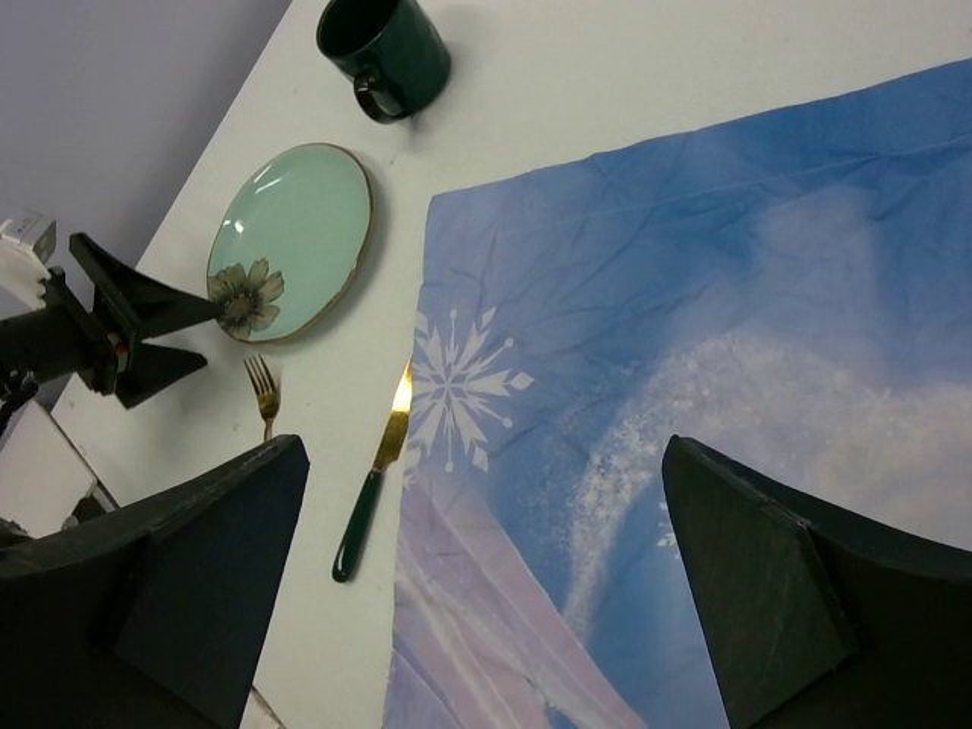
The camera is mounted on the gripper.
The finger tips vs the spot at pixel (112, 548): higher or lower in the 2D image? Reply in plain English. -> In the 2D image, the finger tips appear higher than the spot at pixel (112, 548).
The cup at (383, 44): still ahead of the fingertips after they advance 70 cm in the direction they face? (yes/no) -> no
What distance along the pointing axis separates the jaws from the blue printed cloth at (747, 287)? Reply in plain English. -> The axial distance from the jaws to the blue printed cloth at (747, 287) is 18.5 cm.
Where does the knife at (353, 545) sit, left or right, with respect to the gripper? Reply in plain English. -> Relative to the end effector, the knife at (353, 545) falls on the left.
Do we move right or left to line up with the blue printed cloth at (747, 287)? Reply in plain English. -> To bring the tool in line with the blue printed cloth at (747, 287), nudge it right.
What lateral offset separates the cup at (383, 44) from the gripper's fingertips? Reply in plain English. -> The sideways correction needed to align the end effector with the cup at (383, 44) is 7.9 cm left.
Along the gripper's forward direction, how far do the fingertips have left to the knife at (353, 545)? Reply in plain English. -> The approach depth from the fingertips to the knife at (353, 545) is about 9.9 cm.
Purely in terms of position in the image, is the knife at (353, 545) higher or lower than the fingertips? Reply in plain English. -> In the image, the knife at (353, 545) appears lower than the fingertips.
